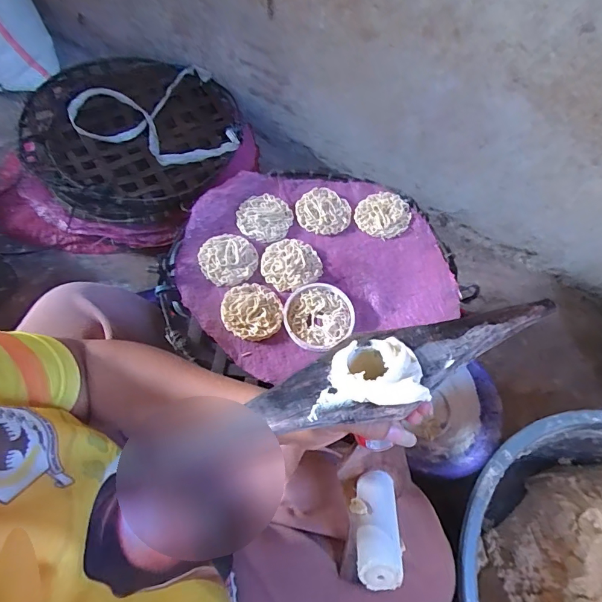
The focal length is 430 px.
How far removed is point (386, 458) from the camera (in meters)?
0.368

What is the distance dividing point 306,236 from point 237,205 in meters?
0.109

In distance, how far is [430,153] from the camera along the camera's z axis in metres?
0.786

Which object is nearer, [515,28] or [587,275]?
[515,28]

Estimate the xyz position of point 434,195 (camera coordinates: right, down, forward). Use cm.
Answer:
(26.3, -20.7, 84.7)

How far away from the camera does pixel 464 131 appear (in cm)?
72.0

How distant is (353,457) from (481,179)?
60.1 cm

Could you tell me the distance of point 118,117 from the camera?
2.724ft

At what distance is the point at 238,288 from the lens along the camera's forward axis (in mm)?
550

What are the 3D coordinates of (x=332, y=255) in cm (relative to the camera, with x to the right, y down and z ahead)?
(4.2, -6.2, 58.7)

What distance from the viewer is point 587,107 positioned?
0.588 meters

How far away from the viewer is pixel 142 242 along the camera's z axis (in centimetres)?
79.5

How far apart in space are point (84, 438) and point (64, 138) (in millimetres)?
702

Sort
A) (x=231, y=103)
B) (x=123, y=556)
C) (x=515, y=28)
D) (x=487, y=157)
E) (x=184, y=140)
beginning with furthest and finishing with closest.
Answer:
(x=231, y=103) → (x=184, y=140) → (x=487, y=157) → (x=515, y=28) → (x=123, y=556)

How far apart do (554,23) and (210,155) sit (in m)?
0.553

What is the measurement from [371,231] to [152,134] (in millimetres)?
489

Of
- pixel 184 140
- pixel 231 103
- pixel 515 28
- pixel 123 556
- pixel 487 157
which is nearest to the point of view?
pixel 123 556

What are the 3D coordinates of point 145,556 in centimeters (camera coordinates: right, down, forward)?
(-10.7, 17.6, 29.6)

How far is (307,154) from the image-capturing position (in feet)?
2.984

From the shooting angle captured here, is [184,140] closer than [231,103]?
Yes

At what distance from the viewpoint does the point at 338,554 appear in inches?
17.55

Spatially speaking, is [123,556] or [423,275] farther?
[423,275]

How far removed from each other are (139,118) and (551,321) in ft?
2.878
